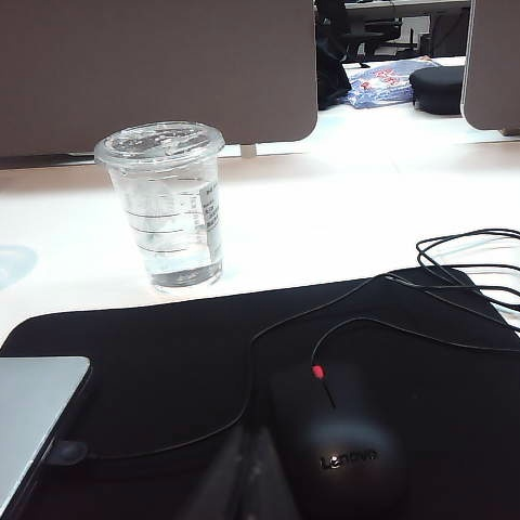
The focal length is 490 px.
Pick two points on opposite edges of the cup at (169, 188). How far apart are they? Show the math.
Physical size: about 13.3 cm
Opposite edges: (152, 124), (194, 283)
Size in pixels = sqrt((194 - 152)^2 + (283 - 124)^2) = 164 px
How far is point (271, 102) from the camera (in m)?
0.665
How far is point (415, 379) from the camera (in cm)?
30.8
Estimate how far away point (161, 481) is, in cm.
25.4
